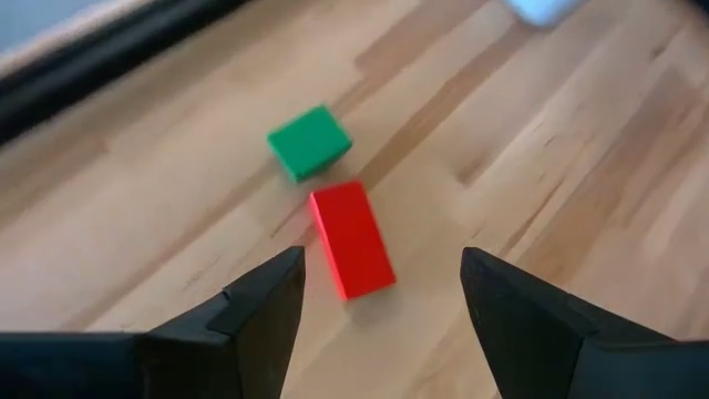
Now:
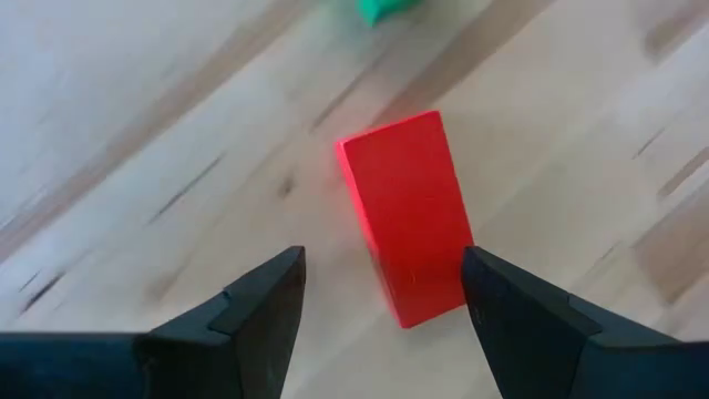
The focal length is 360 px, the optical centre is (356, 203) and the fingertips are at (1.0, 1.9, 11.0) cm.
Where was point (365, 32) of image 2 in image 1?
[294, 188]
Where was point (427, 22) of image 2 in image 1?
[327, 180]
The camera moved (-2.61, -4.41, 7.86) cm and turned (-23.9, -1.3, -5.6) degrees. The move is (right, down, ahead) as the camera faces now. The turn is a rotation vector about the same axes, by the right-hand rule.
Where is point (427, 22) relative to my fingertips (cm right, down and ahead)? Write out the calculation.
Match in image 1: (327, 180)
Lens distortion: small
Without the rotation = (327, 180) rotated by (23.9, 1.3, 5.6) degrees = (343, 13)
Shift in x = 343 − 427 = -84 px
Pixels from centre = 343 − 356 = -13 px
Depth = (focal length × move right − pixels from centre × move ahead) ÷ shift = (360 × (-2.61) − (-13) × 7.86) ÷ (-84) = (-939.6 − (-102.18)) ÷ (-84) = -837.42 ÷ (-84) = 10.0 cm
Right of the camera = (x − centre x) × depth ÷ focal length = (427 − 356) × 10.0 ÷ 360 = 2.0 cm
Down from the camera = (y − centre y) × depth ÷ focal length = (22 − 203) × 10.0 ÷ 360 = -5.0 cm
From the fingertips = (right, down, depth) − fingertips = (2.0, -5.0, 10.0) − (1.0, 1.9, 11.0) = (1.0, -6.9, -1.0) cm
Between the fingers? no
